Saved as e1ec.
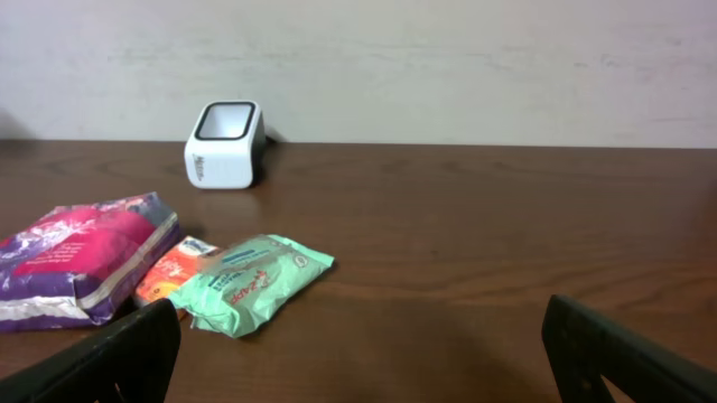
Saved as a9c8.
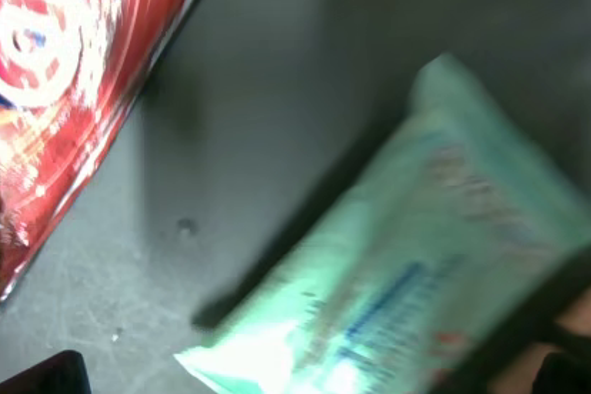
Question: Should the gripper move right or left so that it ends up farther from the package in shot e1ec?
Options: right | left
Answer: right

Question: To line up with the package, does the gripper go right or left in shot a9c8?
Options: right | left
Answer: right

